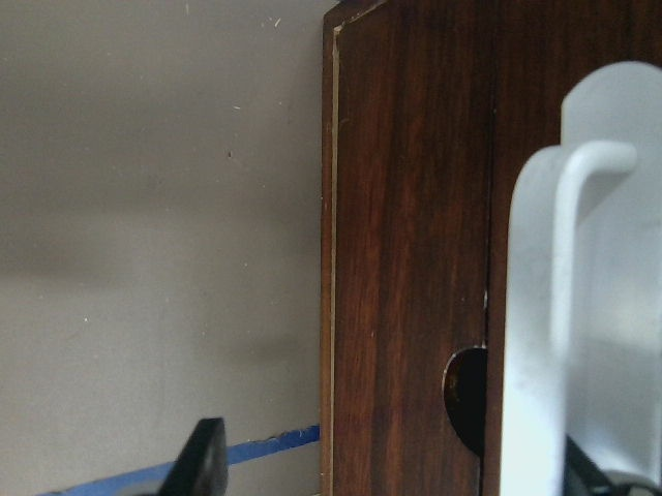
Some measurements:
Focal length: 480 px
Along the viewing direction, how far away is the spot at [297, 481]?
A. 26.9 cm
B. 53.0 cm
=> A.
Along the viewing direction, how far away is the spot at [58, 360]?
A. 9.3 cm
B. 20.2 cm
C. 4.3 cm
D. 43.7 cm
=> B.
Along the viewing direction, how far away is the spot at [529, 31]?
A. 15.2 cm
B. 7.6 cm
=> A.
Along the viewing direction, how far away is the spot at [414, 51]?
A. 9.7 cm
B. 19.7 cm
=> B.
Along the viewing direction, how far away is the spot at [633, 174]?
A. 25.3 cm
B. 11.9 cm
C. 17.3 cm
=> B.
